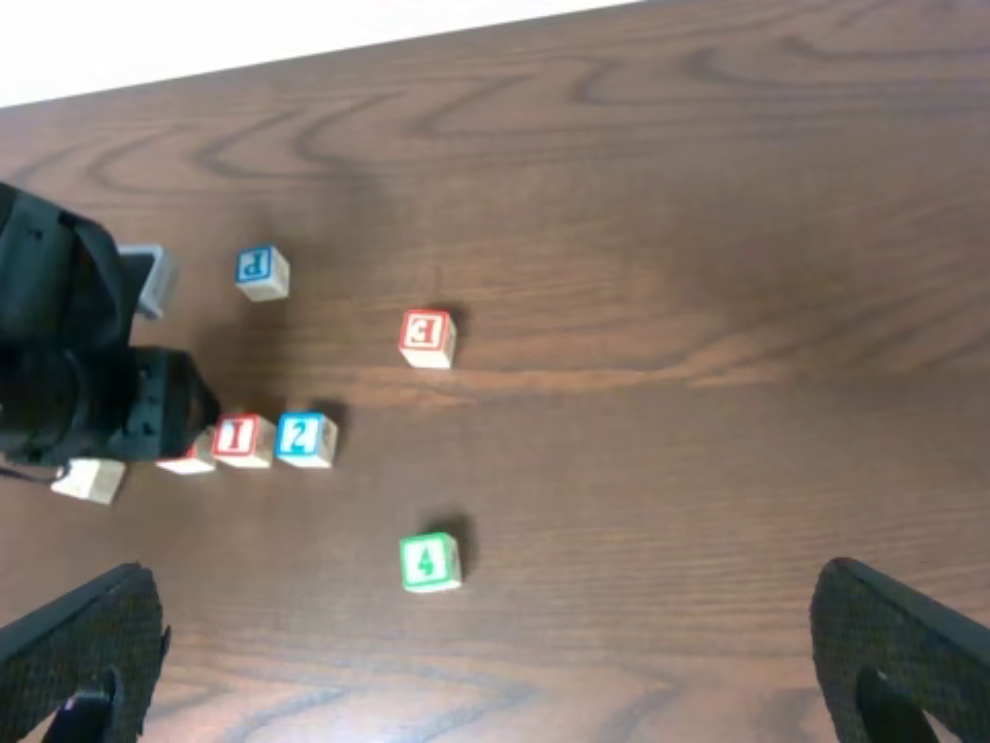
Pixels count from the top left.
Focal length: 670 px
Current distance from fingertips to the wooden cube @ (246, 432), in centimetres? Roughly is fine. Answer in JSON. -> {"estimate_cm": 39}
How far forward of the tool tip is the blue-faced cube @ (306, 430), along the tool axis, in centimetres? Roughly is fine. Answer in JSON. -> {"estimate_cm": 32}
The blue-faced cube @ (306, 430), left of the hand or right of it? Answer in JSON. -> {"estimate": "left"}
